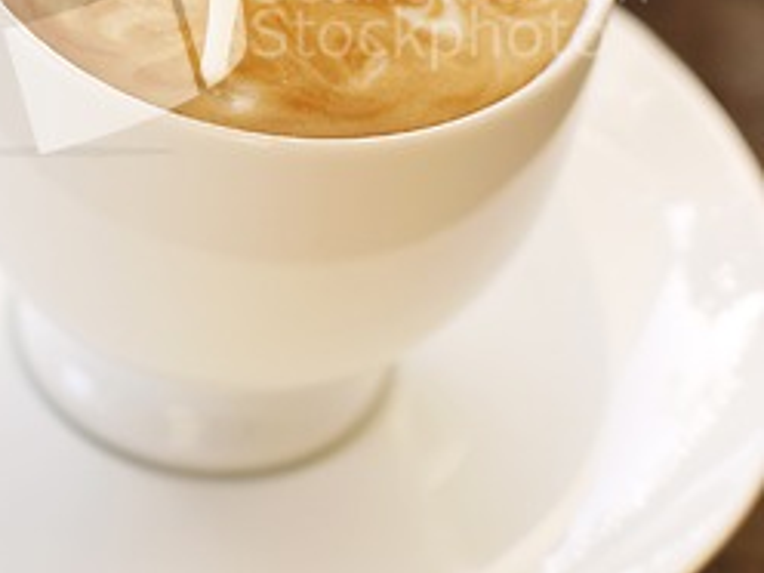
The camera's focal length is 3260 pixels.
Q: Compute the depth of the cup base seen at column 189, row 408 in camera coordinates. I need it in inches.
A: 17.8 inches
